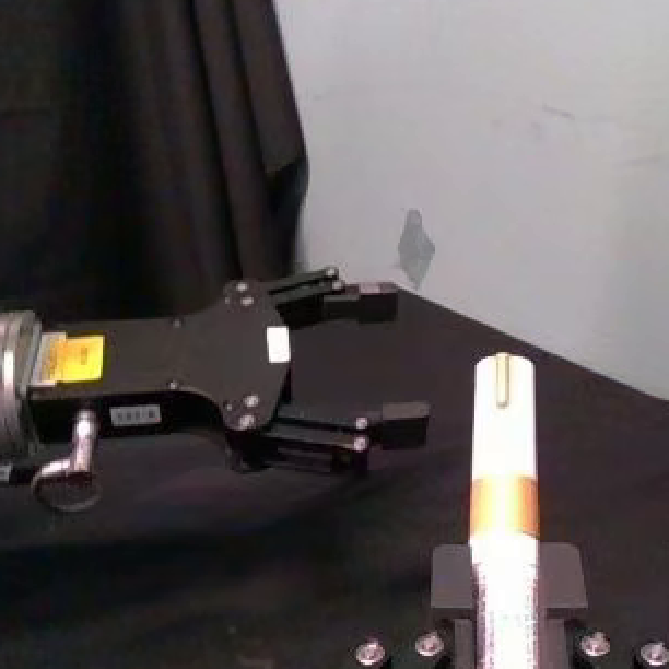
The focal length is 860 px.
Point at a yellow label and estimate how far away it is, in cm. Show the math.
Position in the image: (95, 357)
Edge pixels: (40, 358), (103, 358)
Apparent size = 103 - 40 = 63 px
Real size: about 2.3 cm
Distance from the camera = focal length * real size / apparent size = 860 * 2.3 / 63 = 31.4 cm
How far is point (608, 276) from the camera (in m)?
0.593
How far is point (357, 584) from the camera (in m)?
0.406
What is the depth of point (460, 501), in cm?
46.8
